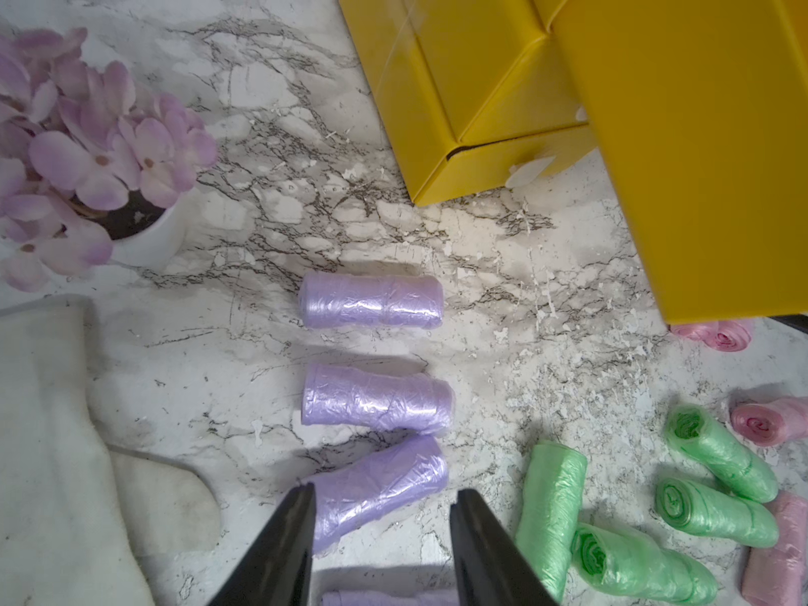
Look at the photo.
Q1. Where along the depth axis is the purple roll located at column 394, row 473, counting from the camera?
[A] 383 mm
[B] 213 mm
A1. [B] 213 mm

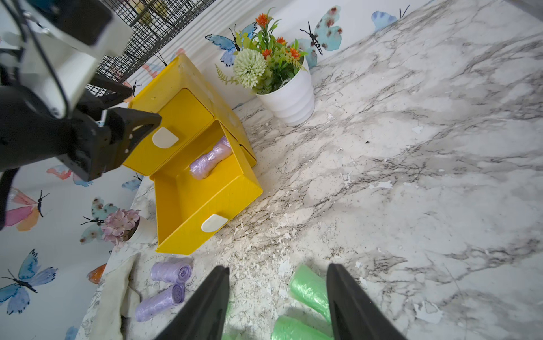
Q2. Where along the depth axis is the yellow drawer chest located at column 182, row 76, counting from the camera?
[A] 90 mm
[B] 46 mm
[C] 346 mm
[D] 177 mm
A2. [C] 346 mm

